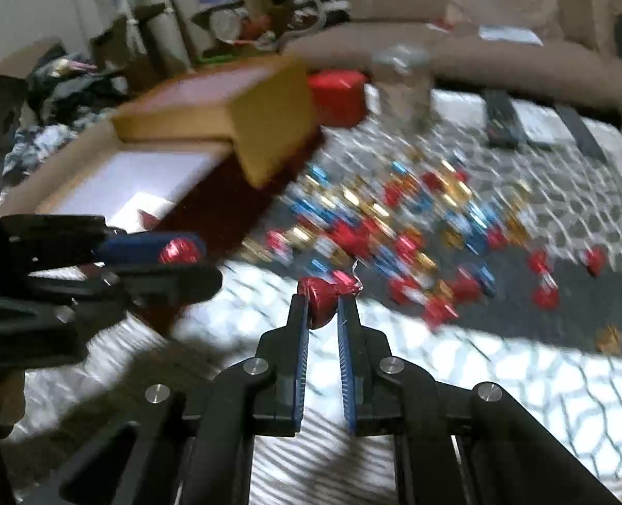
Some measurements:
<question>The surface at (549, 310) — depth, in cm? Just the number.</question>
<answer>19.0</answer>
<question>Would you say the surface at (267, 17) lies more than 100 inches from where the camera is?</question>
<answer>no</answer>
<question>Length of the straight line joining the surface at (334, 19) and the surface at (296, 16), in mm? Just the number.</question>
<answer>272</answer>
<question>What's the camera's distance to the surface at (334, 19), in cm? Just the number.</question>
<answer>124.3</answer>
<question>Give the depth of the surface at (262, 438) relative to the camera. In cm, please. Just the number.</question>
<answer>18.1</answer>
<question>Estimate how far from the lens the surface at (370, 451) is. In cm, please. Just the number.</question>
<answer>16.4</answer>
